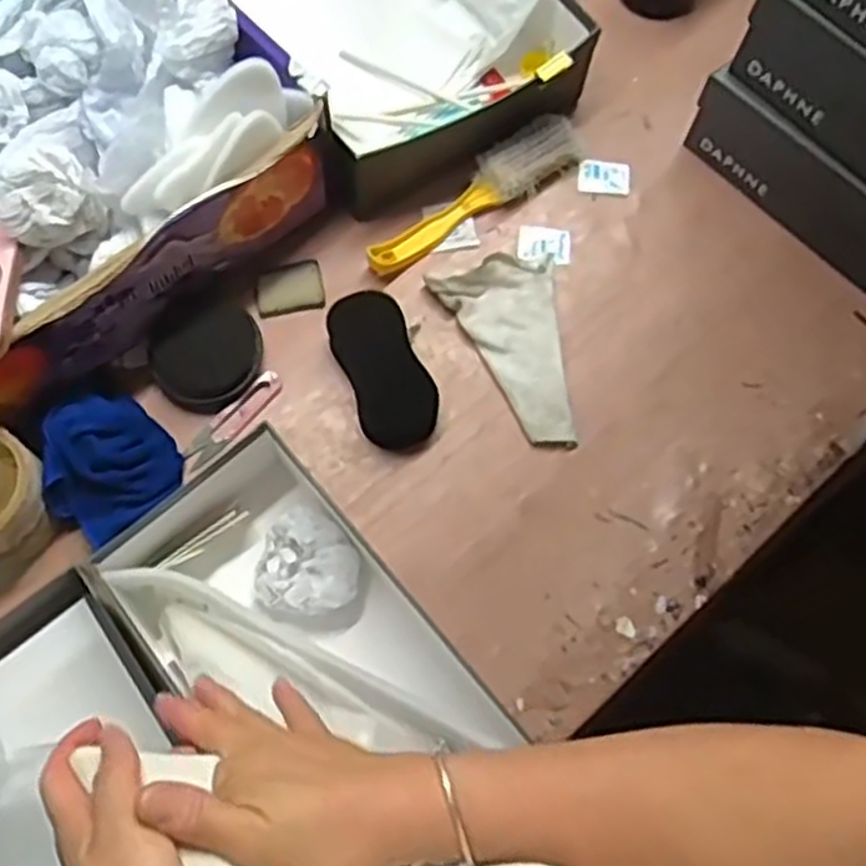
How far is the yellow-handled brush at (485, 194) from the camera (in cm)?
78.7
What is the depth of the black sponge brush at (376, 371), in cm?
71.8
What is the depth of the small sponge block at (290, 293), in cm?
77.0
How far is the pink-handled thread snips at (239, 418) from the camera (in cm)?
72.5
